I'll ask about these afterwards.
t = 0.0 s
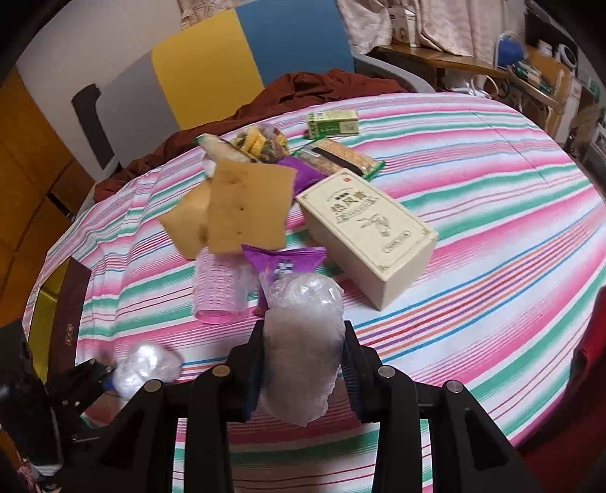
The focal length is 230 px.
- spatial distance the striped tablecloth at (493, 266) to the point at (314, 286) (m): 0.176
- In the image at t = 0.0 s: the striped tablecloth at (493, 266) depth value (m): 0.157
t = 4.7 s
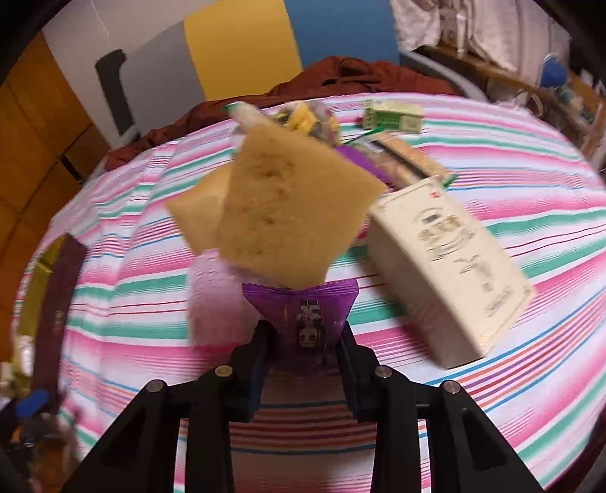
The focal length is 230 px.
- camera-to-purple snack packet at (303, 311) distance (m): 0.105
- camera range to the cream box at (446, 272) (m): 0.094
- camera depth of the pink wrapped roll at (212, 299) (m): 0.138
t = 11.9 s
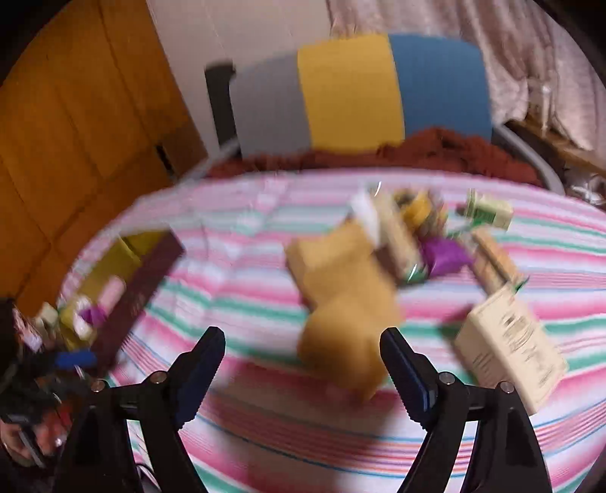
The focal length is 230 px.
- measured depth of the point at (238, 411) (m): 0.173
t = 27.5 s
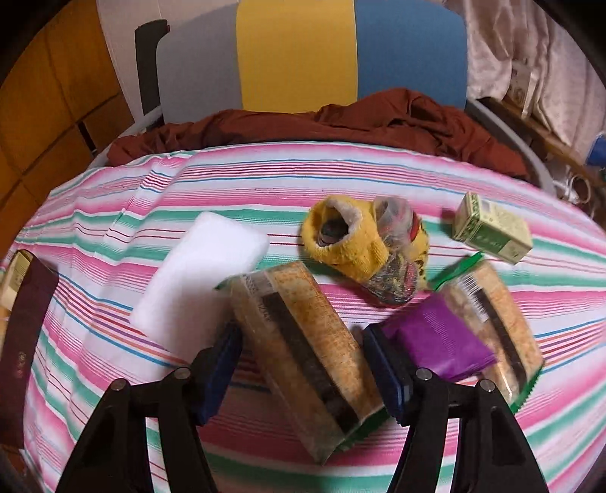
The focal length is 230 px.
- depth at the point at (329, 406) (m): 0.086
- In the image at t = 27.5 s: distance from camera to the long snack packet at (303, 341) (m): 0.103
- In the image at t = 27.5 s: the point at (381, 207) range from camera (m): 0.111
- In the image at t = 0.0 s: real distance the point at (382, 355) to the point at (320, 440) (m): 0.076
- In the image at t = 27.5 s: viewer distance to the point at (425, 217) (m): 0.177
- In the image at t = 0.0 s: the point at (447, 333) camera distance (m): 0.144
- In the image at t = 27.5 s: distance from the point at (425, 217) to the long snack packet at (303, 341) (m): 0.149
